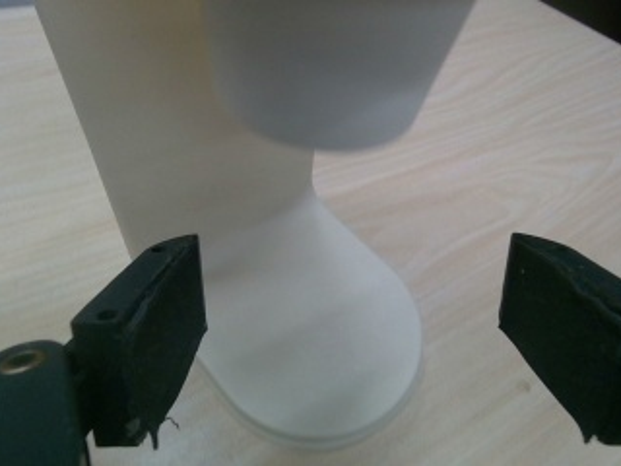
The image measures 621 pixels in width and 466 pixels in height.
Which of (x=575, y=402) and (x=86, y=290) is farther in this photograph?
(x=86, y=290)

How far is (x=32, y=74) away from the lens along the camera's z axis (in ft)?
1.011

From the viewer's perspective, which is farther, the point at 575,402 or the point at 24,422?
the point at 575,402

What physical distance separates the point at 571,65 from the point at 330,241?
0.357 m

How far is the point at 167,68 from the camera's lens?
14.1cm

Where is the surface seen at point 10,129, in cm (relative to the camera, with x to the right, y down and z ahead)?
(-19.4, -6.7, 26.9)

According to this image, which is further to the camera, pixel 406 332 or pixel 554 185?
pixel 554 185

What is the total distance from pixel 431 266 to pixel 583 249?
3.94 inches

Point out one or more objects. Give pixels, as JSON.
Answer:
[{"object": "lowest cup", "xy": [338, 66]}]

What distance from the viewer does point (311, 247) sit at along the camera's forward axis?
220 millimetres

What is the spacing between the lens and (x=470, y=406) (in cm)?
18.7

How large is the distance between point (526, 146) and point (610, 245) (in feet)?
0.311

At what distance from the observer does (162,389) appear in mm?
74

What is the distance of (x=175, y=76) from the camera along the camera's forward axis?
14.4 centimetres

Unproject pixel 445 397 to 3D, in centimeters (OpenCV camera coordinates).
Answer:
(6.1, 7.4, 18.9)

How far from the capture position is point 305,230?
22.6 centimetres

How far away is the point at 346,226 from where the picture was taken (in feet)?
0.817

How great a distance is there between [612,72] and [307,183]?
376 millimetres
